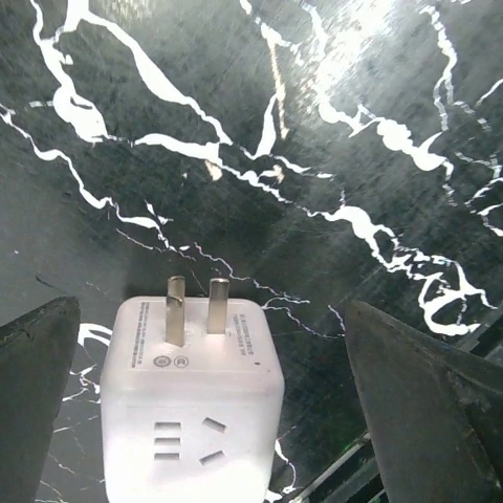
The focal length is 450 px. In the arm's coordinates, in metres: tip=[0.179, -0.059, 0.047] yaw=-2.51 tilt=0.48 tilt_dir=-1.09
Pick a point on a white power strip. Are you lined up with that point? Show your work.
White power strip: at (193, 377)
Where the gripper would land: (209, 303)
Offset right in the image ~ -0.007 m
Offset up in the image ~ -0.012 m
Image right, in the arm's axes = (cos(yaw), sin(yaw)) = (cos(-2.51), sin(-2.51)) = (-0.807, -0.590)
Image up, in the arm's axes = (-sin(yaw), cos(yaw)) = (0.590, -0.807)
Move = offset right * image right + offset up * image up = -0.007 * (-0.807, -0.590) + (-0.012) * (0.590, -0.807) = (-0.001, 0.014) m
Target = tip + move = (0.179, -0.059) + (-0.001, 0.014) = (0.178, -0.045) m
Distance to move = sqrt((-0.001)**2 + 0.014**2) = 0.014 m
Lined up (within 0.02 m)? 0.014 < 0.02, so yes
